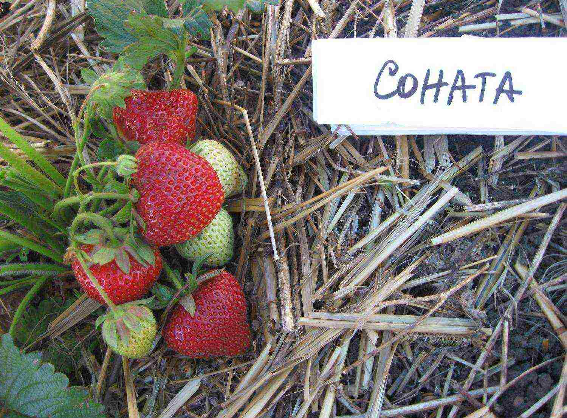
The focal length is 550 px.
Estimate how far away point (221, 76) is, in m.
0.262
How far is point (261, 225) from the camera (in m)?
0.255
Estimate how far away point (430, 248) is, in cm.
24.7
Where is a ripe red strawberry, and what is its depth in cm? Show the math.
Location: (175, 192)
Edges: (165, 142), (184, 241)
Size in the image = sqrt((184 - 165)^2 + (241 - 142)^2) = 101 px
Real size: about 3.9 cm
Distance = focal length * real size / size in the image = 550 * 3.9 / 101 = 21.2 cm
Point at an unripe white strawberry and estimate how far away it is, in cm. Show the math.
Location: (212, 242)
Edges: (189, 260), (233, 225)
Size in the image = sqrt((233 - 189)^2 + (260 - 225)^2) = 56 px
Real size: about 2.5 cm
Distance = focal length * real size / size in the image = 550 * 2.5 / 56 = 24.6 cm
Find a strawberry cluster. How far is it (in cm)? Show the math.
Location: (166, 221)
Edges: (164, 92), (168, 346)
Size in the image = sqrt((168 - 164)^2 + (346 - 92)^2) = 254 px
Real size: about 10.3 cm
Distance = focal length * real size / size in the image = 550 * 10.3 / 254 = 22.3 cm
